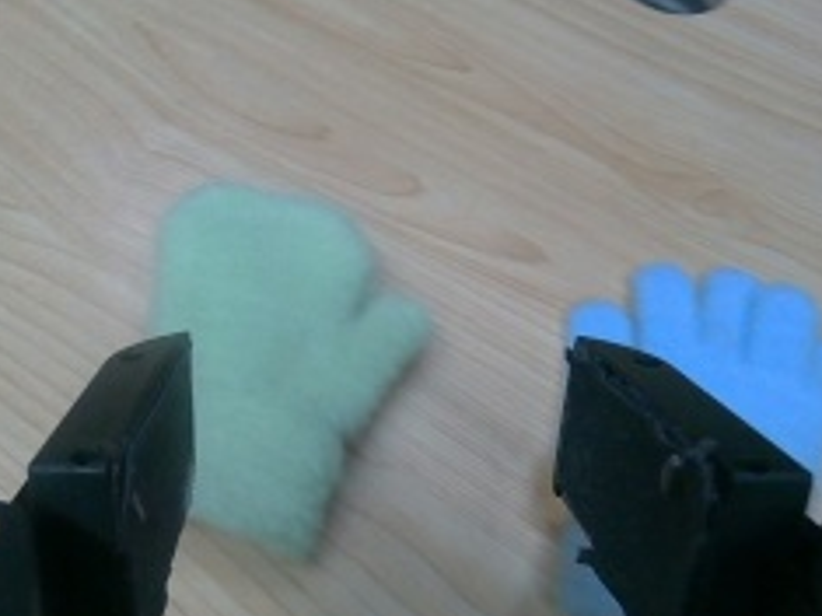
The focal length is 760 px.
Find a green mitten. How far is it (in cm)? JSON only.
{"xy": [306, 341], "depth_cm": 22.3}
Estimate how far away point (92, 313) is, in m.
0.251
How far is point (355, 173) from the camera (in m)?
0.277
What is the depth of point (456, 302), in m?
0.253
